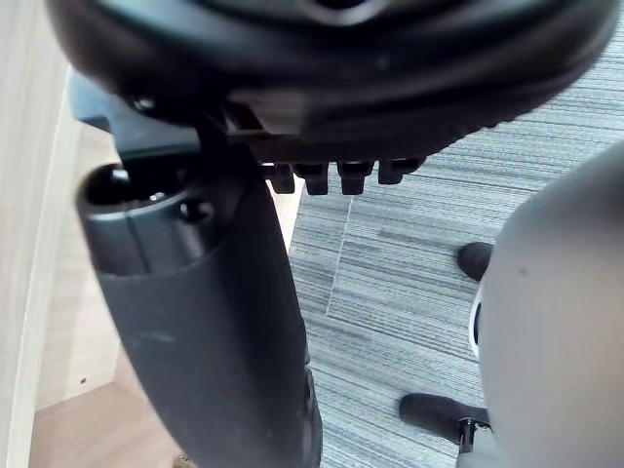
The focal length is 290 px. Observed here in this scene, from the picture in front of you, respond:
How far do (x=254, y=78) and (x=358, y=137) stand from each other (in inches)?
0.94

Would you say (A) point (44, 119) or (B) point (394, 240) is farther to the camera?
(B) point (394, 240)

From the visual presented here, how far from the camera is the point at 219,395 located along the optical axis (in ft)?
0.20

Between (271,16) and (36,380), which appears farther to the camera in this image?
(36,380)

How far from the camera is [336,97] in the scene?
0.157ft

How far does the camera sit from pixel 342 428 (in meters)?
0.60

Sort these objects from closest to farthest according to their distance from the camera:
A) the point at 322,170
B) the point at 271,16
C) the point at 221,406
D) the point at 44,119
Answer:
the point at 271,16
the point at 221,406
the point at 322,170
the point at 44,119

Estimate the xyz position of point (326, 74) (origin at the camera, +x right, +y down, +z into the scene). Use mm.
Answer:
(1, -24, 44)

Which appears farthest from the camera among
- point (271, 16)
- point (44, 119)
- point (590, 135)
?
point (590, 135)

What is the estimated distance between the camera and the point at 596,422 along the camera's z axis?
75 mm

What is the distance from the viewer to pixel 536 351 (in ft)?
0.29

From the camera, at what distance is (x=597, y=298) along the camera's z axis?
0.08 m

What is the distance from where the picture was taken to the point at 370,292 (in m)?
0.60

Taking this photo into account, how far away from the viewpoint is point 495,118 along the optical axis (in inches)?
2.15

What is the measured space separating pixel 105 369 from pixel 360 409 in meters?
0.58

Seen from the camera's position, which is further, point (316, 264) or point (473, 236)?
point (316, 264)

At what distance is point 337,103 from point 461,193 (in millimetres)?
572

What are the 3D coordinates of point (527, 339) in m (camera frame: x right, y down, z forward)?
(0.065, 0.032, 0.091)

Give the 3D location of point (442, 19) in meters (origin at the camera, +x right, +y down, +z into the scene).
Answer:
(0.017, -0.029, 0.039)

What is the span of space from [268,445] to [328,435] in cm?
65.0

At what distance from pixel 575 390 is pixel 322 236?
22.00 inches

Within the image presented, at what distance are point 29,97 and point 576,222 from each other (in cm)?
36.6

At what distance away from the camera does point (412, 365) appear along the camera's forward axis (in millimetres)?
565
